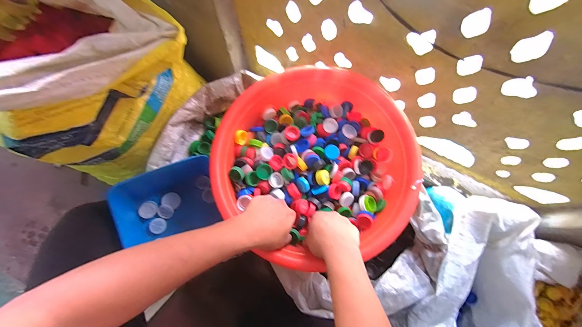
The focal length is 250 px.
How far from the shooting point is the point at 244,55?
754 mm

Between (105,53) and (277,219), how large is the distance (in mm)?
342

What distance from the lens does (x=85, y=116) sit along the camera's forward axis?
1.263ft

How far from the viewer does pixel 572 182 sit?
1.794ft

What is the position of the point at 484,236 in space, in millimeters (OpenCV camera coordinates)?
(414, 157, 539)

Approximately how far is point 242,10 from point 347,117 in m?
0.35

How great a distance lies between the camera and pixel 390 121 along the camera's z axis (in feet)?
1.72

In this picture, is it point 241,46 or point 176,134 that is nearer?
point 176,134

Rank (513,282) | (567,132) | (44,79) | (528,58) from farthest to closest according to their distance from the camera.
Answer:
1. (513,282)
2. (567,132)
3. (528,58)
4. (44,79)

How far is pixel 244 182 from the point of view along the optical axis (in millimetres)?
513

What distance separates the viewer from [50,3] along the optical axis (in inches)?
17.00

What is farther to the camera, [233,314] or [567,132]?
[233,314]

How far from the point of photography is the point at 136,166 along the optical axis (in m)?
0.60

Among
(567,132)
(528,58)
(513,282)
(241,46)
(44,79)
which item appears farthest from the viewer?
(241,46)

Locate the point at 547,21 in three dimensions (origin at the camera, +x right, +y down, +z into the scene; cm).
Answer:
(32.3, -17.9, 31.6)

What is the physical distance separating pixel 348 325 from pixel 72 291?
0.29m

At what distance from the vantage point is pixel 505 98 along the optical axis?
44.3 centimetres

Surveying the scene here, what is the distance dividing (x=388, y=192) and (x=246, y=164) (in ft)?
0.98

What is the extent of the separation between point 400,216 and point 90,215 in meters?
0.57

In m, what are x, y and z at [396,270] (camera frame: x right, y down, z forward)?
(0.228, 0.229, 0.541)

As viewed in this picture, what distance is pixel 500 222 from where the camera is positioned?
1.785 feet

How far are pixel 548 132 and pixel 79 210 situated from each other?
0.87 meters
